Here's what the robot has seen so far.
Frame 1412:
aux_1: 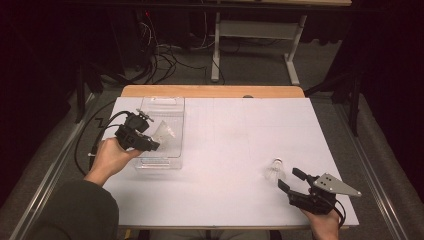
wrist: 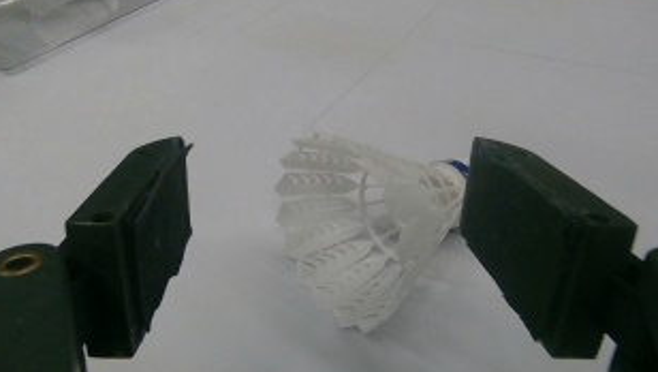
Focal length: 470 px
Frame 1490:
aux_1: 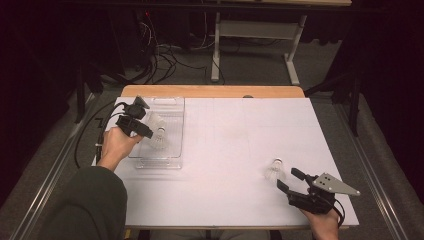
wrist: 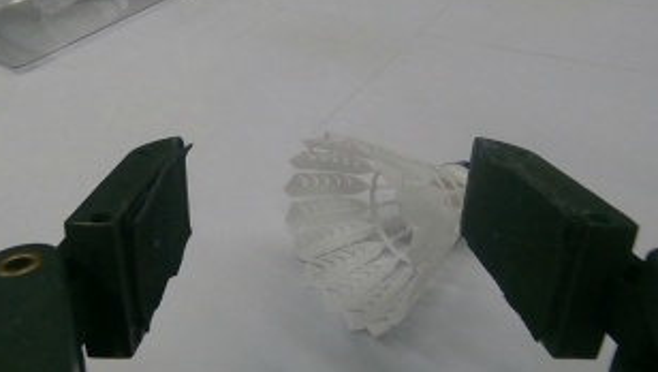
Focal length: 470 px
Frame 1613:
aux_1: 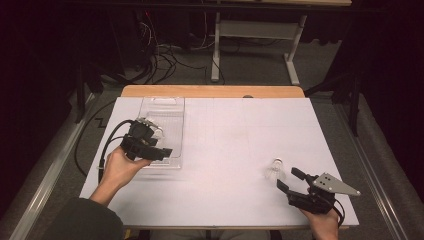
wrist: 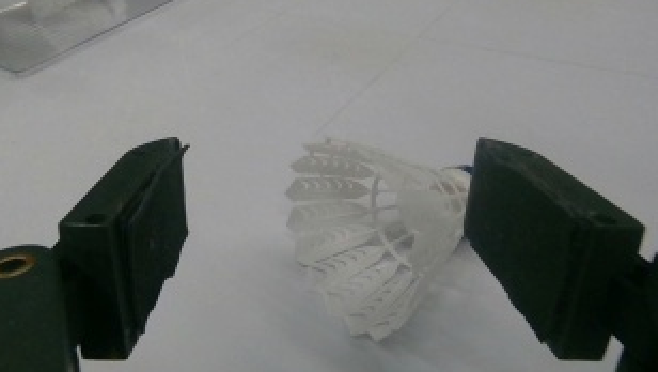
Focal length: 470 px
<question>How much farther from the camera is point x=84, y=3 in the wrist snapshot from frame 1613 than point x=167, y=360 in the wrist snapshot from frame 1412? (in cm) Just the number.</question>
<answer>18.3</answer>
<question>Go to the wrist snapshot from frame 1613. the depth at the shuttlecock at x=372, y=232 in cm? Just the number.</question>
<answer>19.1</answer>
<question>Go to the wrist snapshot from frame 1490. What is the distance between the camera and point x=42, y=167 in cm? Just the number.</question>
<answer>22.9</answer>
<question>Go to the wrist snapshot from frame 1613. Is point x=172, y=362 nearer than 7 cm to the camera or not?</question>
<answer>no</answer>
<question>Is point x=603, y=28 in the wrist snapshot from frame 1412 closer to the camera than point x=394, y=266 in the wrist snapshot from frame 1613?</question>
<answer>no</answer>
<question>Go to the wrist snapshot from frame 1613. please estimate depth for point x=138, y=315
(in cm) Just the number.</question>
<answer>7.3</answer>
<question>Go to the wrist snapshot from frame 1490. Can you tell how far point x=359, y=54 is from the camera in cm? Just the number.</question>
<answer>30.5</answer>
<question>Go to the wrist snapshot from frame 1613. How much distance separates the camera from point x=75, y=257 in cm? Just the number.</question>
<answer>6.5</answer>
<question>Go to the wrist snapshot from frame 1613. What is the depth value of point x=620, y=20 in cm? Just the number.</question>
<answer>33.0</answer>
